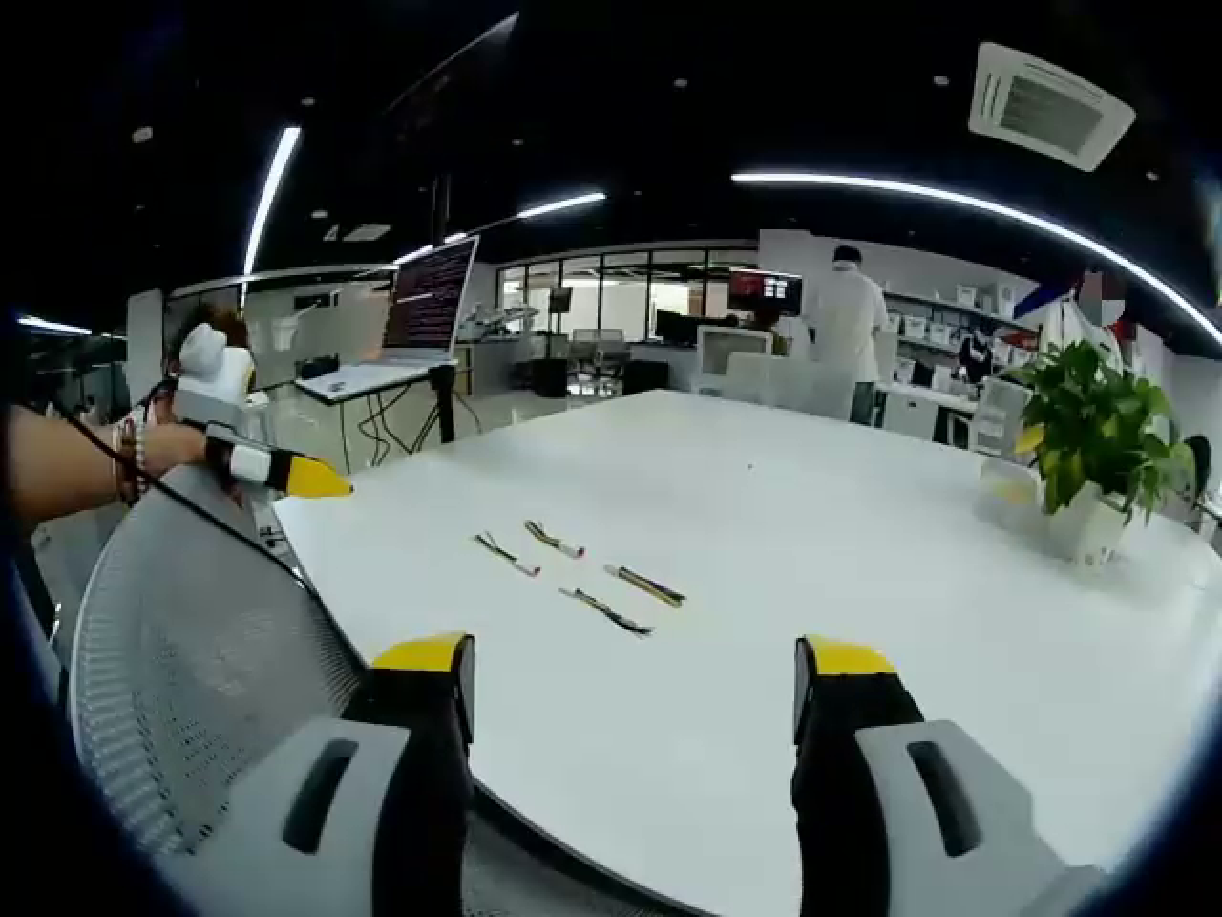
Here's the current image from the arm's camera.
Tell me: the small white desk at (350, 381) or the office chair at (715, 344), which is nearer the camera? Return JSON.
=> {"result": "small white desk"}
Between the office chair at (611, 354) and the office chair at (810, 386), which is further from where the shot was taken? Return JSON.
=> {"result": "office chair at (611, 354)"}
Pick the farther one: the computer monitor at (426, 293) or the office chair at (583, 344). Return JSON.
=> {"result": "office chair"}
